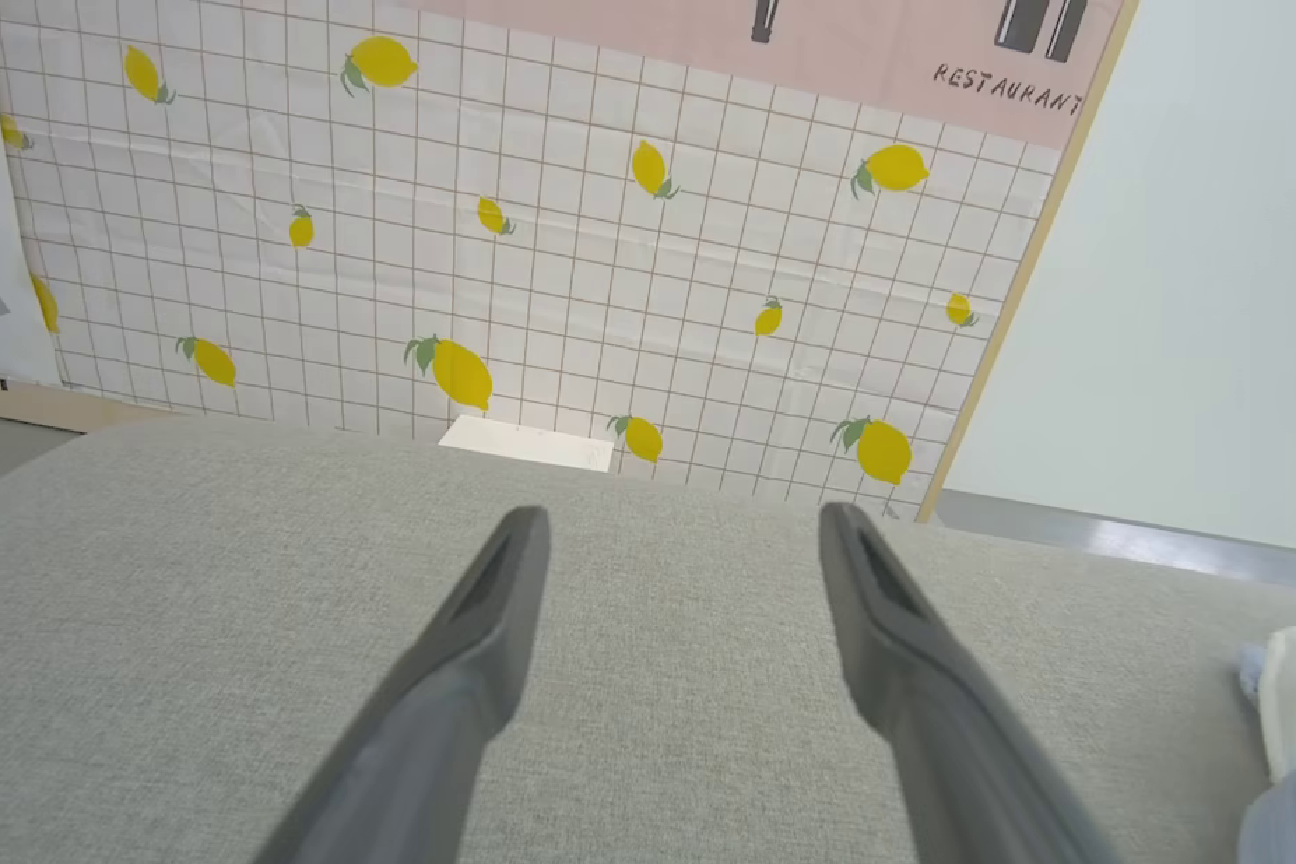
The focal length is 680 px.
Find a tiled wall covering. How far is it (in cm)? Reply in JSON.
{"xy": [606, 298], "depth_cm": 87.2}
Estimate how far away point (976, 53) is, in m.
0.734
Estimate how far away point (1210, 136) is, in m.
0.903
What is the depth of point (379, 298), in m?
0.881
